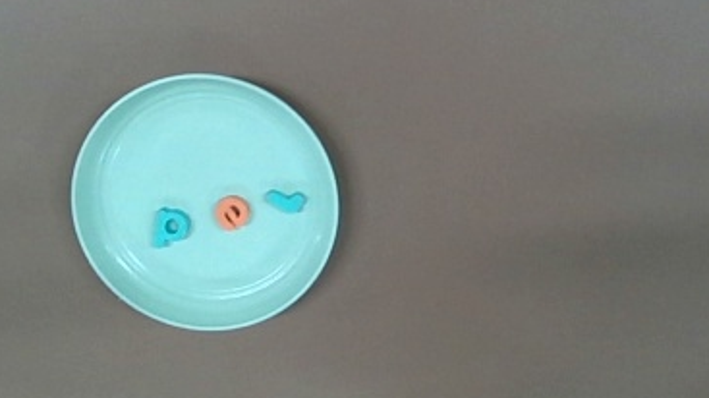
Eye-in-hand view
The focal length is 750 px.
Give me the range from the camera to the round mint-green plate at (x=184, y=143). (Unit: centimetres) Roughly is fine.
56 cm.
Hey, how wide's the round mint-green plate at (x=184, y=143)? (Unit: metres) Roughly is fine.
0.20 m.
